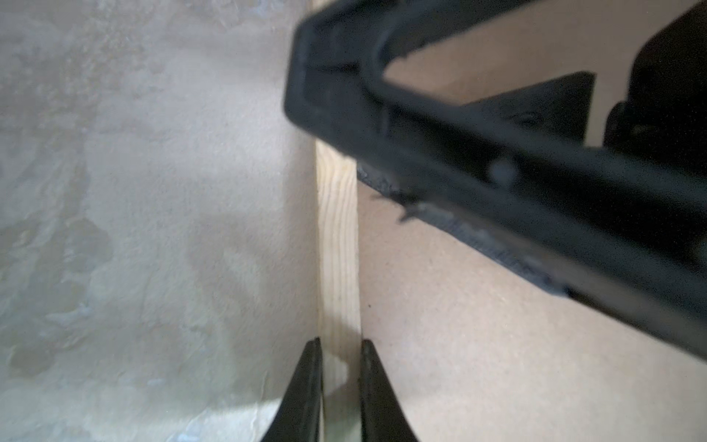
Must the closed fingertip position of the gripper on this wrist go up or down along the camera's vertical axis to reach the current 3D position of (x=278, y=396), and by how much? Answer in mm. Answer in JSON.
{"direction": "down", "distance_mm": 21}

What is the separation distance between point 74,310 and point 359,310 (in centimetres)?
10.8

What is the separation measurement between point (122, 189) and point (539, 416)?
0.21 metres

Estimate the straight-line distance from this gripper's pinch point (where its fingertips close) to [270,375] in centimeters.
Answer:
3.3

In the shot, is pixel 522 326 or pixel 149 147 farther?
pixel 522 326

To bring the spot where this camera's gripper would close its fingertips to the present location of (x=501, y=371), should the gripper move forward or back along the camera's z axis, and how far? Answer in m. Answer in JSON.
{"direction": "forward", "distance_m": 0.023}

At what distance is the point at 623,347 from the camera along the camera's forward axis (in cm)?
12.6

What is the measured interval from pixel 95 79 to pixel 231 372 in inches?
4.70

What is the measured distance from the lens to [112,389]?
9.7 centimetres

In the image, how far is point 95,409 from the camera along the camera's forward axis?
96 millimetres

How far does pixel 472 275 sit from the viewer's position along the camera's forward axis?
0.374 feet

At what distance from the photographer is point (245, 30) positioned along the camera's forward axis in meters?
0.10

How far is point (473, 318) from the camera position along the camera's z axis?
0.11 meters

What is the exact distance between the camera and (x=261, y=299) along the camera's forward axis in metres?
0.10

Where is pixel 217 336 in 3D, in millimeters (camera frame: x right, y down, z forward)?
(-50, 47, 101)

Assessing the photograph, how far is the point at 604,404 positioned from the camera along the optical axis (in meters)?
0.12

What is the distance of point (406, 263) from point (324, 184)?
5.2 centimetres

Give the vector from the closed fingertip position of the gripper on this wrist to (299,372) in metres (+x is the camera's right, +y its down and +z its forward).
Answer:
(-0.011, -0.005, -0.018)

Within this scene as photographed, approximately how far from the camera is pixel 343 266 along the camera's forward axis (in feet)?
0.28

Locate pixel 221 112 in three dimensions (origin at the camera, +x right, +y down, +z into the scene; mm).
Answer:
(-47, -38, 100)

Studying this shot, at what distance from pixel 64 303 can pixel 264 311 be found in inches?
2.90

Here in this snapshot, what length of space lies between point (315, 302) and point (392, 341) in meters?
0.04

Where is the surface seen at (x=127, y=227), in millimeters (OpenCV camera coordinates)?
(-82, 5, 96)
